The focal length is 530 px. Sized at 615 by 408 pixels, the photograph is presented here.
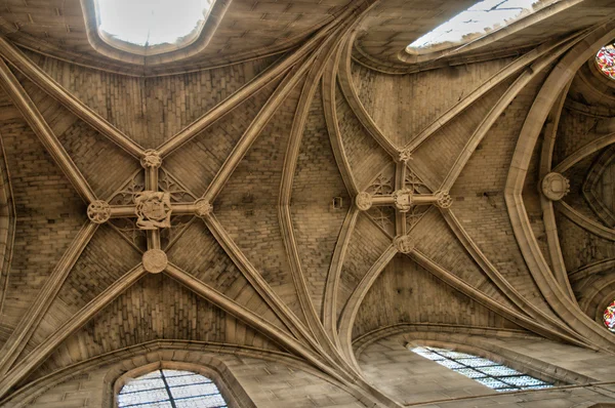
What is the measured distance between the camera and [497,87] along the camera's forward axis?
14000 millimetres

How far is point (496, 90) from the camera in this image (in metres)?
14.1

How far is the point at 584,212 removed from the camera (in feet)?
54.1

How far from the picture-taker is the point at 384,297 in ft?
48.9

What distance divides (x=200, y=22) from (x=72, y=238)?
5926mm

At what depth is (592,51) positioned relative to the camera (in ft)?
43.1

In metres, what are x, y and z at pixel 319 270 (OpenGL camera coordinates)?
(0.31, -1.73, -13.98)

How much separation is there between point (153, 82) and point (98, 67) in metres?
1.18

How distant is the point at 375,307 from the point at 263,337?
3487mm

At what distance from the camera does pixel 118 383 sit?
36.0 feet

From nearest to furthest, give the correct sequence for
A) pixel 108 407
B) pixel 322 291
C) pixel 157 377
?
pixel 108 407, pixel 157 377, pixel 322 291

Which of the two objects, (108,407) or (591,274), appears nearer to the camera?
(108,407)

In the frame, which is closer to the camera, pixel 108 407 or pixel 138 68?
pixel 108 407

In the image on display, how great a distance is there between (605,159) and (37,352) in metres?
16.2

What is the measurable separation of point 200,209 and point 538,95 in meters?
9.37

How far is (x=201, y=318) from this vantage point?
13.1m

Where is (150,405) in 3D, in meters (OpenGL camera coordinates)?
(-2.87, -3.67, -9.73)

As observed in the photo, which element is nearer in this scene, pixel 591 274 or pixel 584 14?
pixel 584 14

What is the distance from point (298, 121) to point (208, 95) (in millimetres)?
2210

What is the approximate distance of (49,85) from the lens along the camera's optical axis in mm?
10789

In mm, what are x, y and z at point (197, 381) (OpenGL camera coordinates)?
(-2315, -3736, -11219)

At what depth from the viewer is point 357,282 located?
14266 millimetres

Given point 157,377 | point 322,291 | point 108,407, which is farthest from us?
point 322,291
